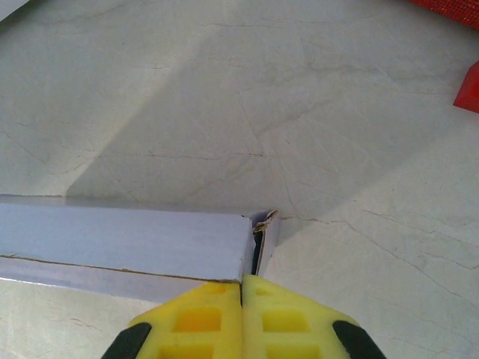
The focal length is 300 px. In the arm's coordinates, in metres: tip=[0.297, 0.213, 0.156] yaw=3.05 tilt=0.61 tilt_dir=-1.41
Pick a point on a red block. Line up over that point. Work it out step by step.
Red block: at (468, 96)
Going straight down, the gripper lands at: (270, 249)
Offset right in the image ≈ 0.141 m
Offset up in the image ≈ 0.106 m
Image right, in the arm's axes = (cos(yaw), sin(yaw)) = (cos(3.05), sin(3.05)) = (-0.996, 0.091)
Image up, in the arm's axes = (-sin(yaw), cos(yaw)) = (-0.091, -0.996)
Move = offset right × image right + offset up × image up = 0.141 × (-0.996, 0.091) + 0.106 × (-0.091, -0.996) = (-0.150, -0.093) m
Goal = tip + move = (0.297, 0.213) + (-0.150, -0.093) = (0.147, 0.120) m
Distance to move = √((-0.150)² + (-0.093)²) = 0.176 m
Lined up to begin with (within 0.02 m)? 0.176 ≥ 0.02, so no
